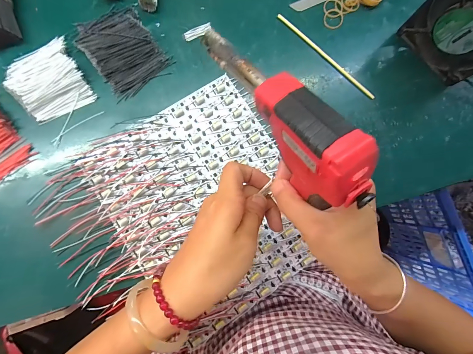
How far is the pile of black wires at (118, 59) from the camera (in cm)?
36.5
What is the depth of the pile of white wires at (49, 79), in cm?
35.2
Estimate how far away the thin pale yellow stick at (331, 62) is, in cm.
38.3
